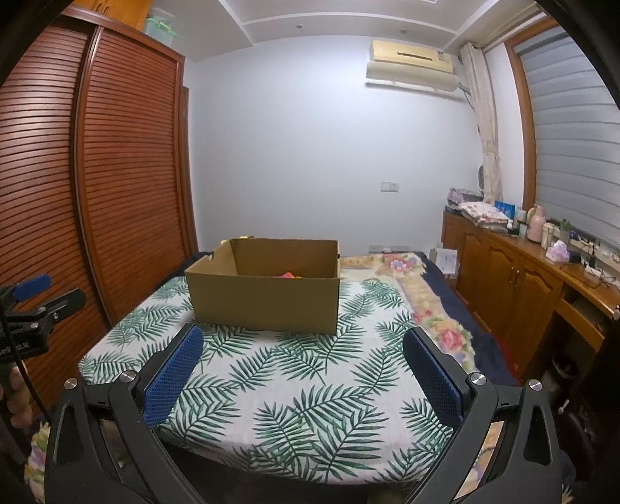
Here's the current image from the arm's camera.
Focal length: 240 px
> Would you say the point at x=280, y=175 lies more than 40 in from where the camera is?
yes
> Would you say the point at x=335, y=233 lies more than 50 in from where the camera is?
yes
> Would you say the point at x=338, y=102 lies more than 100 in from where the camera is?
no
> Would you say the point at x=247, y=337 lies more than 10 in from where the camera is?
yes
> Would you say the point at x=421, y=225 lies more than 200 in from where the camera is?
no
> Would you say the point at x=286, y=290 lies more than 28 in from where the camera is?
no
